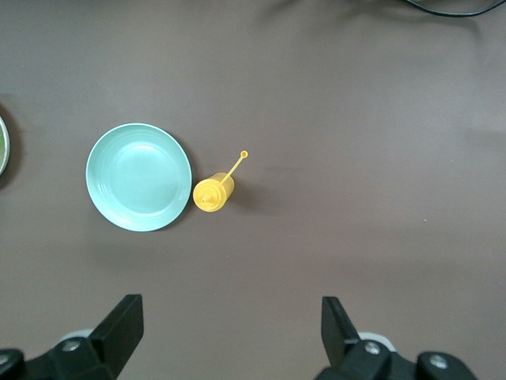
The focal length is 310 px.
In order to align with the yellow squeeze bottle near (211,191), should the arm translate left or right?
Left.
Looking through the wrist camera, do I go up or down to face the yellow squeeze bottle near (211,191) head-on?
Up.
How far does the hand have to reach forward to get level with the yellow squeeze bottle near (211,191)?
0.27 m.
